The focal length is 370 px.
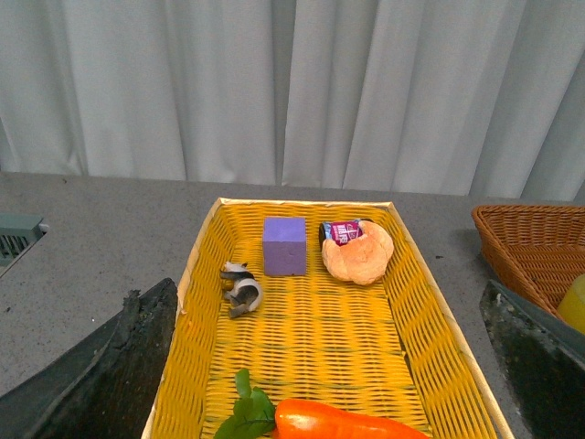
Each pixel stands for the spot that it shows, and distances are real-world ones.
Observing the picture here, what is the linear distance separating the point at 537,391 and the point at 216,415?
0.313 m

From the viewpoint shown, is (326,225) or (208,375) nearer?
(208,375)

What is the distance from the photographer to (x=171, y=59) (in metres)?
0.628

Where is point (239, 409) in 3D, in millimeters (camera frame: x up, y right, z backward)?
(-146, -42, -289)

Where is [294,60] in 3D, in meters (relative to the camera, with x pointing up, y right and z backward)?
(0.264, 0.004, -0.583)

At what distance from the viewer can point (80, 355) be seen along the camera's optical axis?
0.069 metres

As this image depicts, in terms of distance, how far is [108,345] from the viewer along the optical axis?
0.071 metres

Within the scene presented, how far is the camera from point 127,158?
28.27 inches

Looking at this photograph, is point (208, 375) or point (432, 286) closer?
point (208, 375)

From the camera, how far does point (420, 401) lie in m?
0.357

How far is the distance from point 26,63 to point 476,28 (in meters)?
0.756

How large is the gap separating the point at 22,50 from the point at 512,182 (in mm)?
940

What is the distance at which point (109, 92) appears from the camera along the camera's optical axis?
64.8 centimetres

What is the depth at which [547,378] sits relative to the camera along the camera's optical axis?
7.7 cm

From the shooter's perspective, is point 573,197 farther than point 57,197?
Yes

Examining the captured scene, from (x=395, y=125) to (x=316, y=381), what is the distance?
0.476 meters

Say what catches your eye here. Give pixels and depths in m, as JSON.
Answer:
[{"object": "yellow tray", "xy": [312, 319], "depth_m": 0.438}]

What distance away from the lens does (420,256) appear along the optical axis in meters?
0.461
